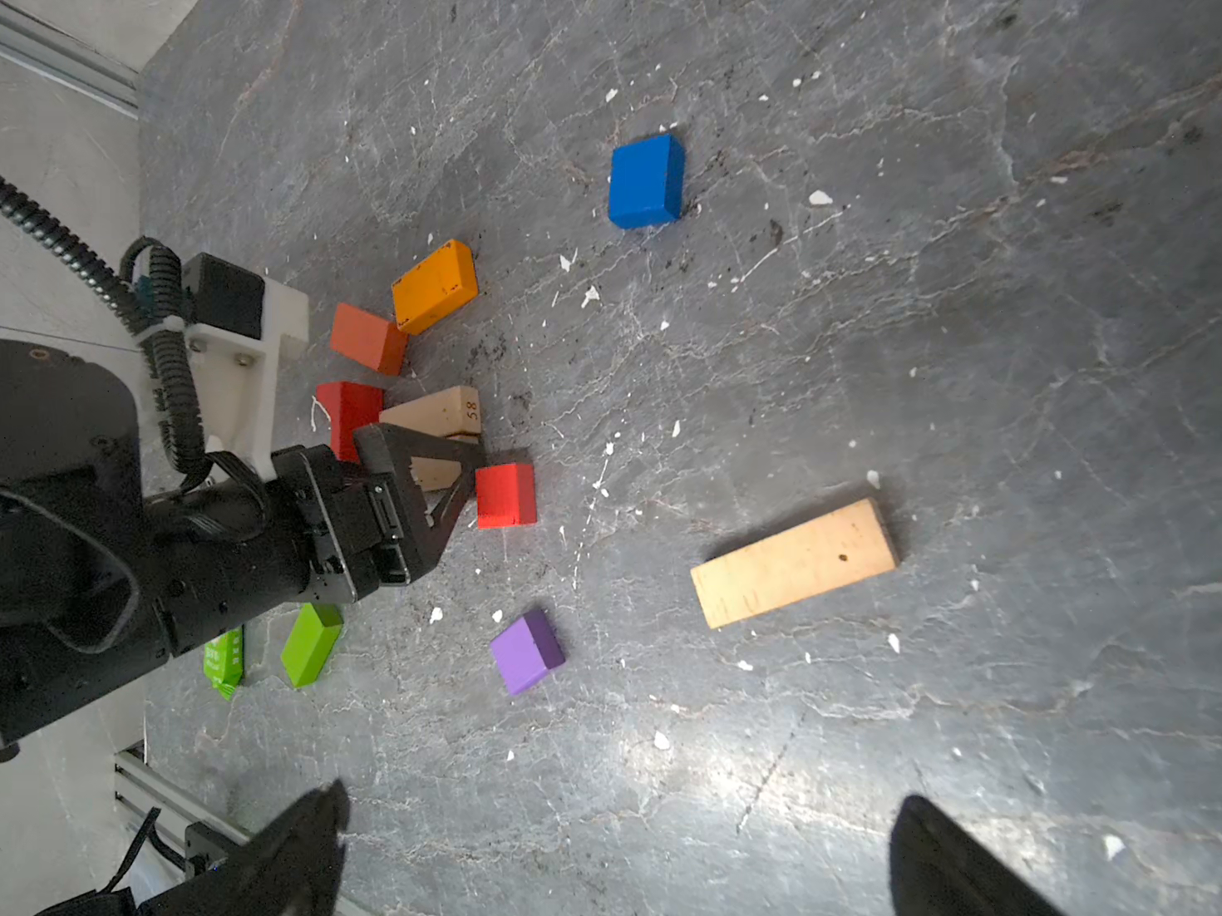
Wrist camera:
which of the blue cube located at (647,164) and the purple cube located at (526,649) does the camera see from farther away
Use a full sentence. -> Of the blue cube located at (647,164) and the purple cube located at (526,649), the one farther from the camera is the purple cube.
Would you mind estimating how wide the blue cube located at (647,164) is? Use a full sentence. -> The width across the blue cube located at (647,164) works out to 0.03 meters.
0.07 meters of clearance, enough for the purple cube located at (526,649)? Answer yes or no. -> yes
The purple cube located at (526,649) and the red cube located at (504,486): distance? Use a full sentence. -> From the purple cube located at (526,649) to the red cube located at (504,486) it is 0.08 meters.
